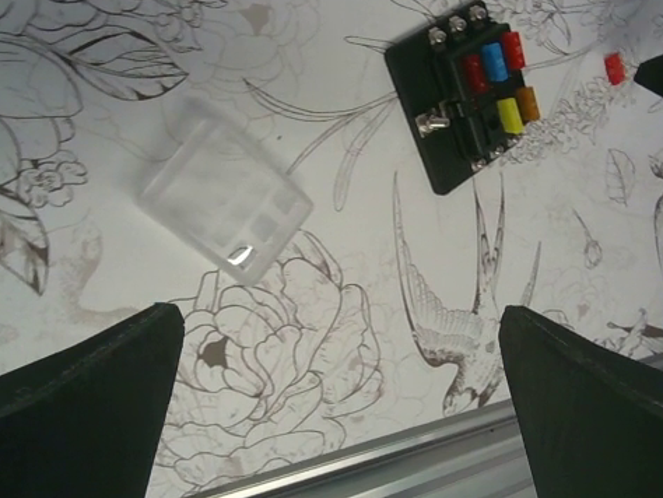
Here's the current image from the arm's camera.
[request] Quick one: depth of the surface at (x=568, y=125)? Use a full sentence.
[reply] From the viewpoint of this photo, the surface at (x=568, y=125) is 0.353 metres away.
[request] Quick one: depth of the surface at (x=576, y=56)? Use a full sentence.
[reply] From the viewpoint of this photo, the surface at (x=576, y=56) is 0.343 metres away.
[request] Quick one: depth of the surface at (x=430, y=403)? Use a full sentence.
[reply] From the viewpoint of this photo, the surface at (x=430, y=403) is 0.340 metres away.
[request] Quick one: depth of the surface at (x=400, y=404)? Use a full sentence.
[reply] From the viewpoint of this photo, the surface at (x=400, y=404) is 0.328 metres away.
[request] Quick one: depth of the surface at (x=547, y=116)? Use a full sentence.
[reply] From the viewpoint of this photo, the surface at (x=547, y=116) is 0.341 metres away.
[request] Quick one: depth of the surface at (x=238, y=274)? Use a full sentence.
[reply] From the viewpoint of this photo, the surface at (x=238, y=274) is 0.260 metres away.
